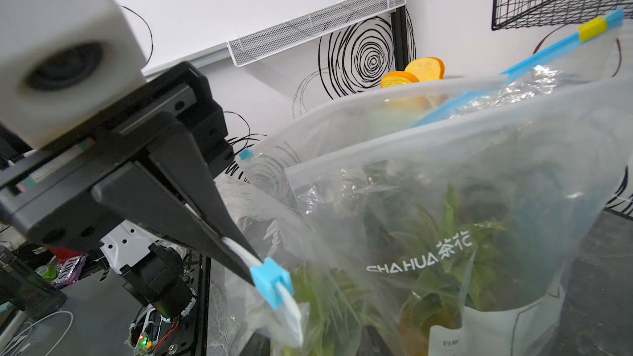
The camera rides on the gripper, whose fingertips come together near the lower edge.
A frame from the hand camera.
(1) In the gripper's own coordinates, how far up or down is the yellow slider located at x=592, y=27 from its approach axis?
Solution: The up/down offset of the yellow slider located at x=592, y=27 from the tool axis, in the gripper frame, is 11.4 cm up.
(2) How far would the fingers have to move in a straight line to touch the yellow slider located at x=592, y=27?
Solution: The gap is 28.6 cm.
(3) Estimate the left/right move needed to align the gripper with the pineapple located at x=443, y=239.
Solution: Roughly 8.1 cm to the right for the pineapple located at x=443, y=239.
